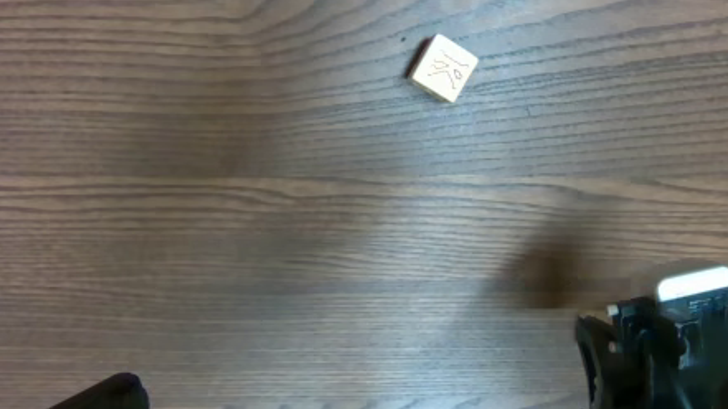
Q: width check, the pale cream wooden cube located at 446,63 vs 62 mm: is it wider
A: nope
